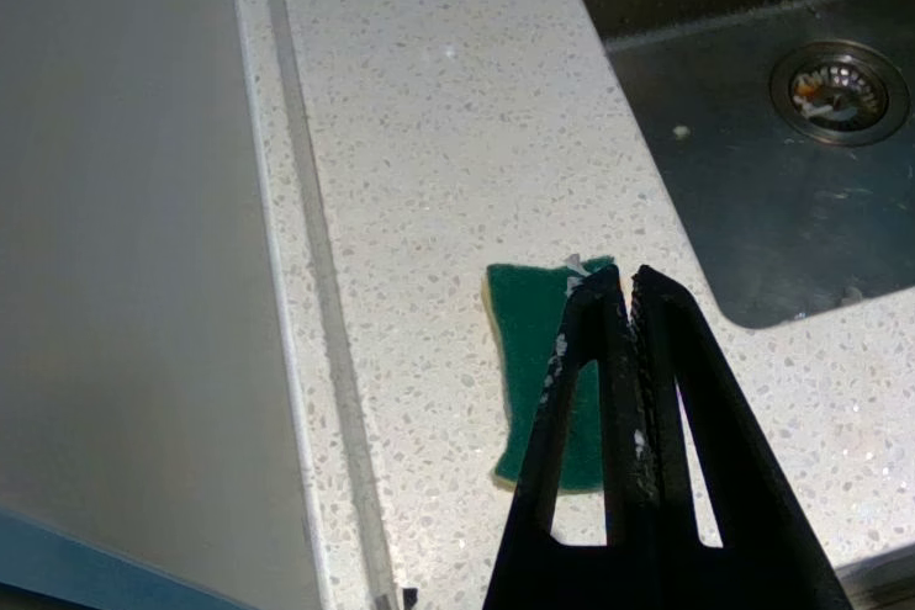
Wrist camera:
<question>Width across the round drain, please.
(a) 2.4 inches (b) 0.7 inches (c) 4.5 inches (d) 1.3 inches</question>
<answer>(c) 4.5 inches</answer>
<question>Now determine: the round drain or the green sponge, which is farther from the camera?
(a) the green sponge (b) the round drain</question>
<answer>(b) the round drain</answer>
